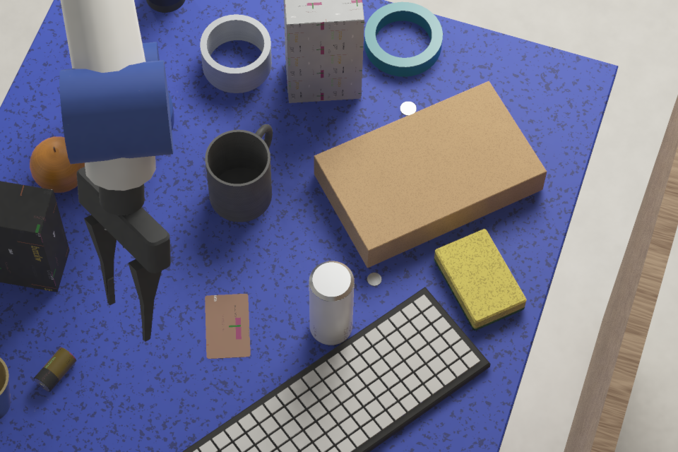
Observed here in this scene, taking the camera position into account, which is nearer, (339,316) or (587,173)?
(339,316)

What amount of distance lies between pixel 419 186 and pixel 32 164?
0.49m

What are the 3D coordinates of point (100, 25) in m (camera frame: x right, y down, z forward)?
(-0.226, -0.191, 1.681)

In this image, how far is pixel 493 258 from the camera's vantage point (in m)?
2.21

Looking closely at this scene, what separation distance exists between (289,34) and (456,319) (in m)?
0.41

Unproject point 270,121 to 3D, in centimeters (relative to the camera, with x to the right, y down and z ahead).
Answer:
(-9.1, -13.7, 233.4)

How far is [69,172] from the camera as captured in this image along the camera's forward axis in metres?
2.23

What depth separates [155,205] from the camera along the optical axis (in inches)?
89.54

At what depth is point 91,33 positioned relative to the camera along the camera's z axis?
5.513 ft

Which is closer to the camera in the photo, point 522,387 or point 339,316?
point 339,316

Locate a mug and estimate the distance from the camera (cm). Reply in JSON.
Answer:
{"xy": [240, 174], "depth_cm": 229.2}

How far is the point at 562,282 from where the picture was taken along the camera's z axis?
3.08 m

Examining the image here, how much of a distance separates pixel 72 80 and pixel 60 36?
75.5 centimetres

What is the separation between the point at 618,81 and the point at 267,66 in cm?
111.1

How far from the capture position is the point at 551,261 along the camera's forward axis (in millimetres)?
2242

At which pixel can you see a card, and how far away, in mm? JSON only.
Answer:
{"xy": [227, 326], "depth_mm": 2194}

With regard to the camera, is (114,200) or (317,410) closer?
(114,200)

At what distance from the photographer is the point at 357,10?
2.20m

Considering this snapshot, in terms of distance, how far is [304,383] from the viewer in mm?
2145
